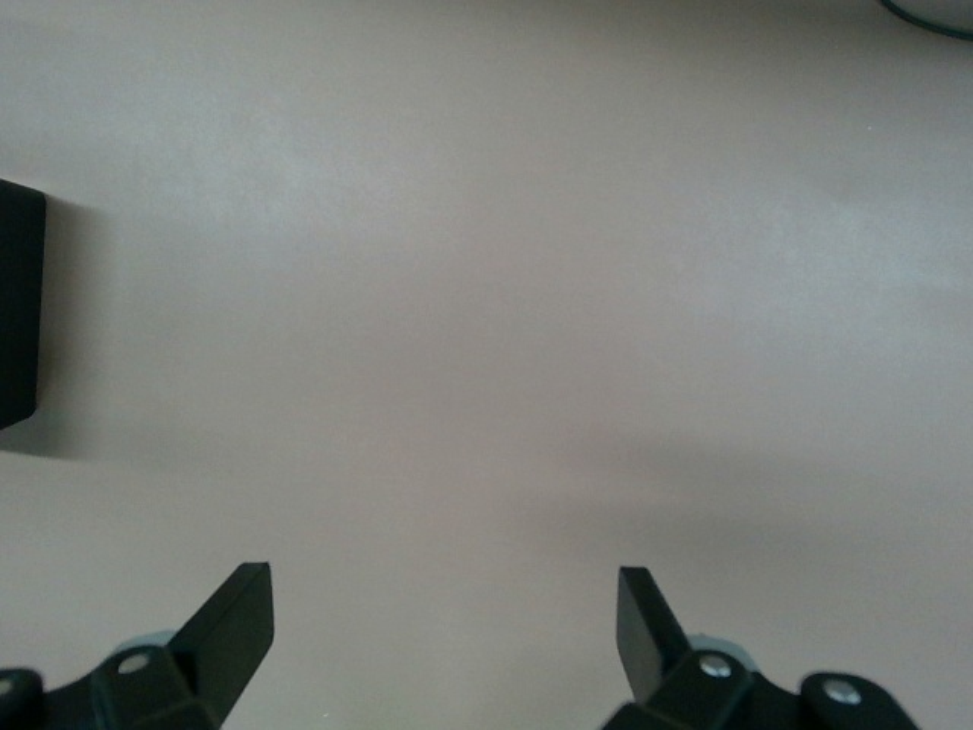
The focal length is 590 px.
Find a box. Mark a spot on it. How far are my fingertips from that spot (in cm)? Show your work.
Where the fingertips would meet: pixel (451, 581), depth ≈ 16.4 cm
Box: pixel (19, 304), depth ≈ 53.4 cm
Ahead = object depth - fingertip depth = 53.4 - 16.4 = 37.0 cm
Right of the fingertips ≈ -42.1 cm
Down from the fingertips ≈ -11.7 cm
Distance = √(ahead² + right² + down²) = √(37.0² + (-42.1)² + (-11.7)²) = 57.3 cm
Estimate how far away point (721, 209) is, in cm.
56.0
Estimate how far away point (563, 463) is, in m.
0.591
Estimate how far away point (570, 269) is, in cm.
56.6
